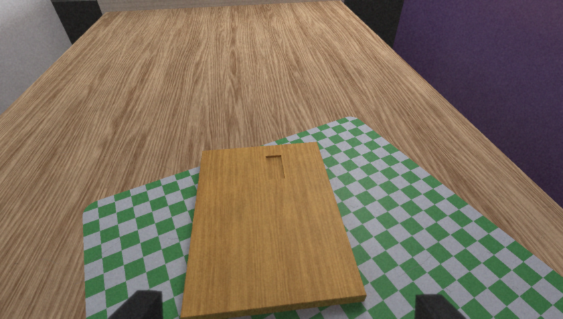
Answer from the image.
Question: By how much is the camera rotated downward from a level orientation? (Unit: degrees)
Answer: 42

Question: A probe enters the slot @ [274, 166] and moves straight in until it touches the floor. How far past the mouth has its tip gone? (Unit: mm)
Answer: 3

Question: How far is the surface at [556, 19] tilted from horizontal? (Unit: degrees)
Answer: 90

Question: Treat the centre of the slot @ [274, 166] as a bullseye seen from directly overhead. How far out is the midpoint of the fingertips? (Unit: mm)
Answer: 199

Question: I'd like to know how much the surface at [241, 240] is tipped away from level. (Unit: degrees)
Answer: 0

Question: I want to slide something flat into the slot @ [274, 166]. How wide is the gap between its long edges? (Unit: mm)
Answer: 18

